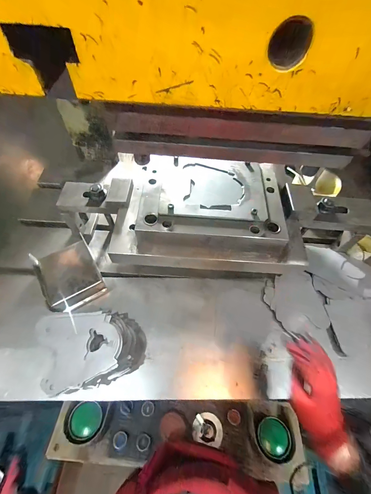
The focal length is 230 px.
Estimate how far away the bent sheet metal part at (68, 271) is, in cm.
59.6
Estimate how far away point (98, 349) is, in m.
0.41
